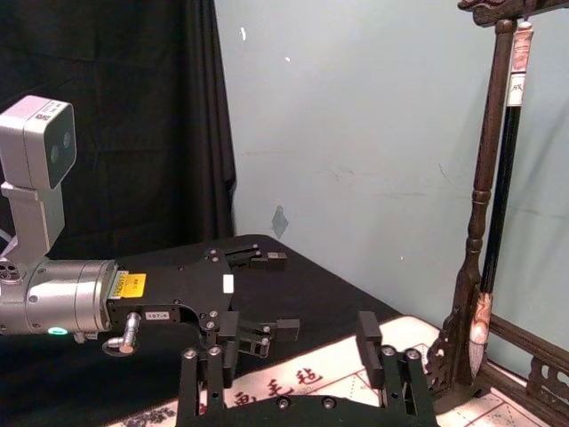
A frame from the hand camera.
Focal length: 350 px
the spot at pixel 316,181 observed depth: 626 mm
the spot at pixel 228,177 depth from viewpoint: 903 mm
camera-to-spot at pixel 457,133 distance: 389 mm
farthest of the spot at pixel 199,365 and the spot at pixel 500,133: the spot at pixel 500,133
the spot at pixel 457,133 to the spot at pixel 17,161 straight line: 399 mm
